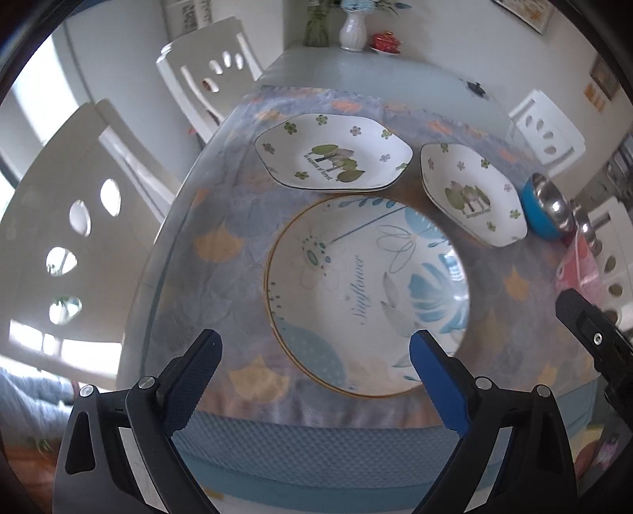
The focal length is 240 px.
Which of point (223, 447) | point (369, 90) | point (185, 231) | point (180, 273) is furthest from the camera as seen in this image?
point (369, 90)

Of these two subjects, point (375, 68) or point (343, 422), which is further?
point (375, 68)

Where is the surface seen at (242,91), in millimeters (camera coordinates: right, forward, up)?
(-186, 495, 450)

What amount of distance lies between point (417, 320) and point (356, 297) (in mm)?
66

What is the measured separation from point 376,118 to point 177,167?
3.479 feet

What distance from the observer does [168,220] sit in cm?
26.3

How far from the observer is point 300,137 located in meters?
0.319

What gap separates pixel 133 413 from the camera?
0.046 meters

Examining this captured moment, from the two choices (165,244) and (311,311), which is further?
(165,244)

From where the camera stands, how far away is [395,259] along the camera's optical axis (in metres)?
0.247

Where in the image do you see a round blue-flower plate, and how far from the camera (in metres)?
(367, 292), 0.229 metres

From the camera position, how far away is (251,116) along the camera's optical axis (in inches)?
14.01

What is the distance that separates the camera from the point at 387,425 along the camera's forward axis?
17.9cm

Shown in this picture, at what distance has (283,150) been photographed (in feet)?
0.999

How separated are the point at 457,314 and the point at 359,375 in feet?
0.376

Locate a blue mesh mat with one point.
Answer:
(317, 446)

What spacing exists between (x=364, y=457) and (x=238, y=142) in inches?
16.68

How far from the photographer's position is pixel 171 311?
0.702 ft

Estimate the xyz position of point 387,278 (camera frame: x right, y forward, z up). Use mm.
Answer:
(73, 237, -14)
